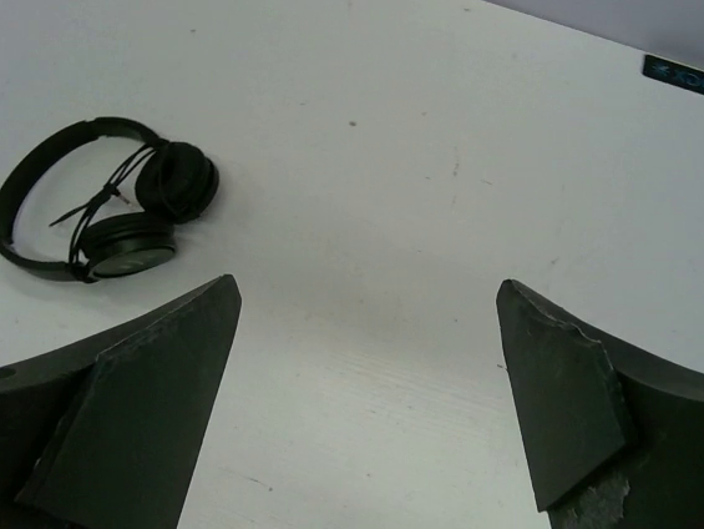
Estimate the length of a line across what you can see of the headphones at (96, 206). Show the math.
Actual span: about 15.7 cm
Edges: (48, 278), (150, 129)
Span in the image = sqrt((150 - 48)^2 + (278 - 129)^2) = 181 px
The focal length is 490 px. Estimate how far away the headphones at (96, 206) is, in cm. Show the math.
Distance from the camera = focal length * actual span / span in the image = 490 * 15.7 / 181 = 42.5 cm
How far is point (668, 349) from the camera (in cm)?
41.6
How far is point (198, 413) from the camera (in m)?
0.122
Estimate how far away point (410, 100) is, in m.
0.500
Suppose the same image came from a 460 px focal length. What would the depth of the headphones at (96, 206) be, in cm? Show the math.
Distance from the camera = focal length * actual span / span in the image = 460 * 15.7 / 181 = 39.9 cm
